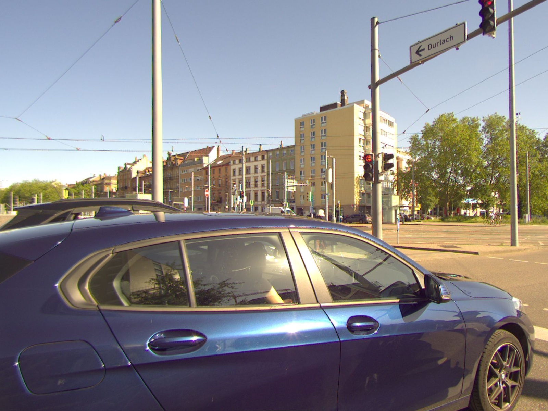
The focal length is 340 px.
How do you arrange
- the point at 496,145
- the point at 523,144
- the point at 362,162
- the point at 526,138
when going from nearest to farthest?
the point at 362,162
the point at 496,145
the point at 523,144
the point at 526,138

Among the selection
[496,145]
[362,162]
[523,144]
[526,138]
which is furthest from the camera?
[526,138]

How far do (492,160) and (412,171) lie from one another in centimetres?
2016

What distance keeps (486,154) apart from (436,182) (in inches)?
478

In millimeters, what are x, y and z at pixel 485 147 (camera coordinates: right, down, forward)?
(38743, -10268, 60949)

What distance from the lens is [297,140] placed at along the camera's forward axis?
77.4 m

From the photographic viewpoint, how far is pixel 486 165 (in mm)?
69511

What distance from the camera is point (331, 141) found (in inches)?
2797

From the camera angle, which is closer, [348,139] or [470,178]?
[470,178]

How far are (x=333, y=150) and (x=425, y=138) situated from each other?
58.9 ft

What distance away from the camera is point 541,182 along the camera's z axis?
60.7 meters

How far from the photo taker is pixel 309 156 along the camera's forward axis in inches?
2968

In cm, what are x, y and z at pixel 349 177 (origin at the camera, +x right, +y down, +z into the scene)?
(1538, -535, 6791)

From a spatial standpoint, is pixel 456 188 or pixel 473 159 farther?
pixel 456 188

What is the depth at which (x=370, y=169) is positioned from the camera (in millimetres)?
10246

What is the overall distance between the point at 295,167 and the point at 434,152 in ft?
96.5

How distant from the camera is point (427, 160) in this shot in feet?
215

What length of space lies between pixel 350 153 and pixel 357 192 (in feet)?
25.1

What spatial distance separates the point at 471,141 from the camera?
5614cm

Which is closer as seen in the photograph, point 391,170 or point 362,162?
point 362,162

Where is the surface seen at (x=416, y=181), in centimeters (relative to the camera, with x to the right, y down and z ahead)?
(2655, -419, 6182)

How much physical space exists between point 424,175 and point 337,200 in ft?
56.1

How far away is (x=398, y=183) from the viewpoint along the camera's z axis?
6451 cm
